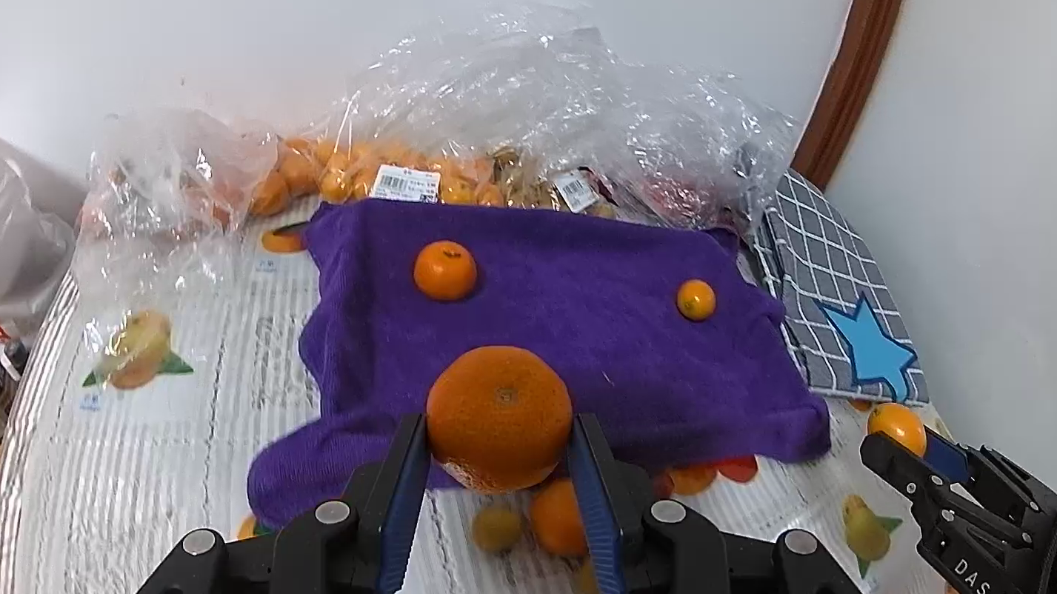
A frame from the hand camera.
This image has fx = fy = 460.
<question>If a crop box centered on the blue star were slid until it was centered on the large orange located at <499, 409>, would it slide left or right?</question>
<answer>left</answer>
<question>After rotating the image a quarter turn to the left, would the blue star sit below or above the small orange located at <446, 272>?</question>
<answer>above</answer>
